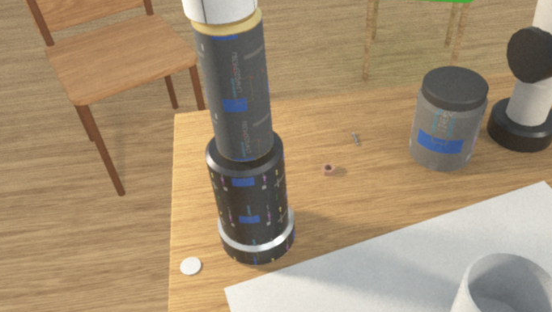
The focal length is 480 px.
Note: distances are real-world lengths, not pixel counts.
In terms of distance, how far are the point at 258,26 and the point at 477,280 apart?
308 mm

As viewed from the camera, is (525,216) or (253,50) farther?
(525,216)

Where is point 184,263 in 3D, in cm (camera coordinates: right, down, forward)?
(-10.0, 11.9, 53.3)

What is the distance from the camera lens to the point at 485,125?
26.28 inches

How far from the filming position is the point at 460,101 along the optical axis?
1.741 ft

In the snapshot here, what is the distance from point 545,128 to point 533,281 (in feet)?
0.862

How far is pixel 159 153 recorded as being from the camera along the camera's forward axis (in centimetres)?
200.9

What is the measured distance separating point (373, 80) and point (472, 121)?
1.784m

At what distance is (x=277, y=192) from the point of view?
0.463m

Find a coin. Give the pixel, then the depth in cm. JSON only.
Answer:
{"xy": [190, 266], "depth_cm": 53.0}

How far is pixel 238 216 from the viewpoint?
1.537ft

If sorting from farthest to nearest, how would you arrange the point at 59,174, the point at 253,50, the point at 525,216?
the point at 59,174, the point at 525,216, the point at 253,50

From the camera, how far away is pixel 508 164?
610 mm

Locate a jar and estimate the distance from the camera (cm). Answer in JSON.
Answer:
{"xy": [447, 118], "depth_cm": 54.4}

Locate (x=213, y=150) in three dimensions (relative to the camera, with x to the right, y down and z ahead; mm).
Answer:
(-58, -5, 451)

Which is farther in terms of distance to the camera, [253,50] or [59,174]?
[59,174]

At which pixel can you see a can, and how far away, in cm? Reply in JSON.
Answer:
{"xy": [250, 194], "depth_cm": 44.5}

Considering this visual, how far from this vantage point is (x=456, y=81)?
0.558 m

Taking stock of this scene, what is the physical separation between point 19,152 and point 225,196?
191.5cm

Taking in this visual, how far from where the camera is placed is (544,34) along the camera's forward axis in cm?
52.6
